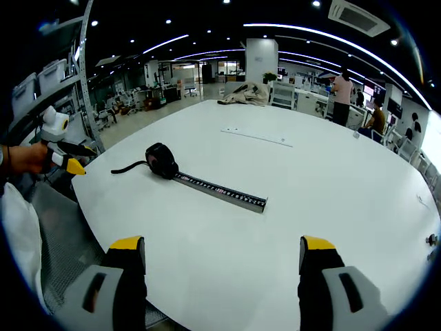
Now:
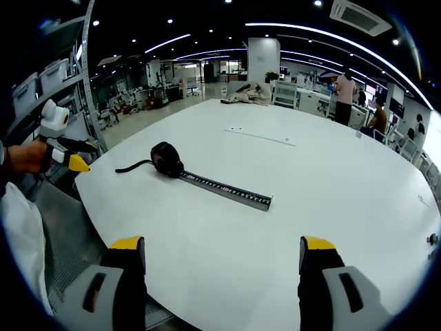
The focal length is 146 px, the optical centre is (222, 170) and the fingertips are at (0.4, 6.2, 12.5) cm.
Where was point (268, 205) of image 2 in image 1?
[263, 207]
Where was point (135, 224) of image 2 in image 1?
[131, 225]
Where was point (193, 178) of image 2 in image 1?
[187, 180]
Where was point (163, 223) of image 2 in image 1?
[158, 224]
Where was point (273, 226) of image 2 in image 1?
[269, 227]
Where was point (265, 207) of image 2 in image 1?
[260, 209]
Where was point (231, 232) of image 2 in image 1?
[226, 233]
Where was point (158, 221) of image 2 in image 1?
[153, 222]
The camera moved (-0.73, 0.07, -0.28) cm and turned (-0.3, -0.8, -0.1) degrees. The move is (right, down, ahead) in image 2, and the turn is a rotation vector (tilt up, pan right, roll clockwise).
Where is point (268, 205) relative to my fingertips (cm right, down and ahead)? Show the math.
Same point in image 1: (263, 207)
Lens distortion: small
Without the rotation = (263, 207) rotated by (0.3, 0.8, 0.1) degrees = (265, 206)
Disparity in x = 265 - 268 = -3 px, too small to triangulate
Depth ≈ 27.8 cm
Right of the camera ≈ 9.1 cm
Down from the camera ≈ 7.1 cm
From the fingertips = (right, down, depth) - fingertips = (9.1, 7.1, 27.8) - (0.4, 6.2, 12.5) = (8.7, 0.9, 15.3) cm
Between the fingers? no
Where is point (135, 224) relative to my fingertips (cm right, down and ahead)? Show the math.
Same point in image 1: (131, 225)
Lens distortion: too large to triangulate
Depth ≈ 26.0 cm
Right of the camera ≈ -18.9 cm
Down from the camera ≈ 11.7 cm
From the fingertips = (right, down, depth) - fingertips = (-18.9, 11.7, 26.0) - (0.4, 6.2, 12.5) = (-19.3, 5.5, 13.5) cm
Between the fingers? no
